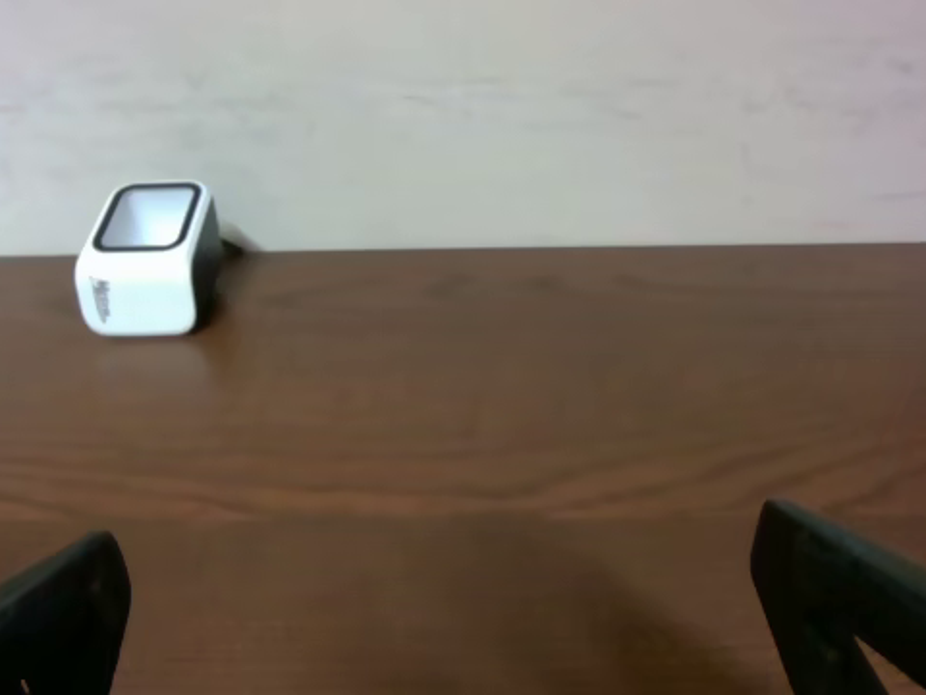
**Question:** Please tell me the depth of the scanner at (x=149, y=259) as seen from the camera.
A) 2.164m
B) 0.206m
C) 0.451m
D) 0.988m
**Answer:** C

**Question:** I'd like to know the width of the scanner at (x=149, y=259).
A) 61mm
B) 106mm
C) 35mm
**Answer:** B

